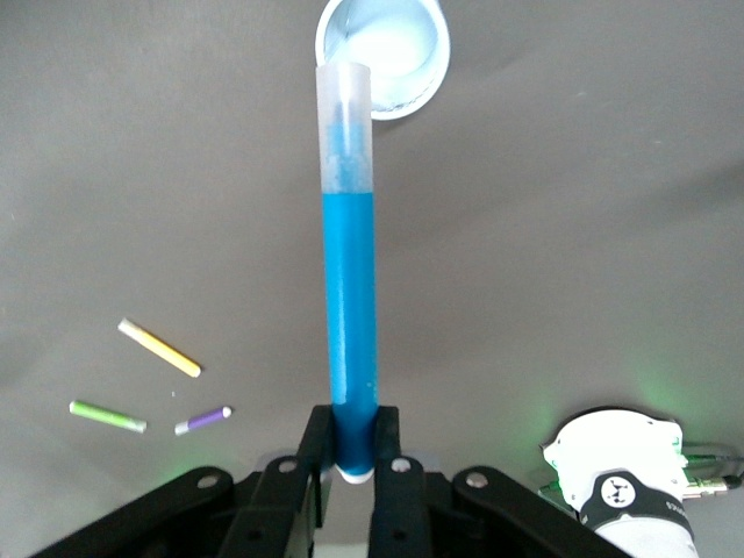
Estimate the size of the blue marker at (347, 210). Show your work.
Real span ≈ 13.1 cm
Edges: (342, 63), (358, 481)
Apparent span = √((358 − 342)² + (481 − 63)²) = 418 px
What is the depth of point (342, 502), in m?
0.869
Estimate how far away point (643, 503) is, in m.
0.514
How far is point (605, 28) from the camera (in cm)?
36.1
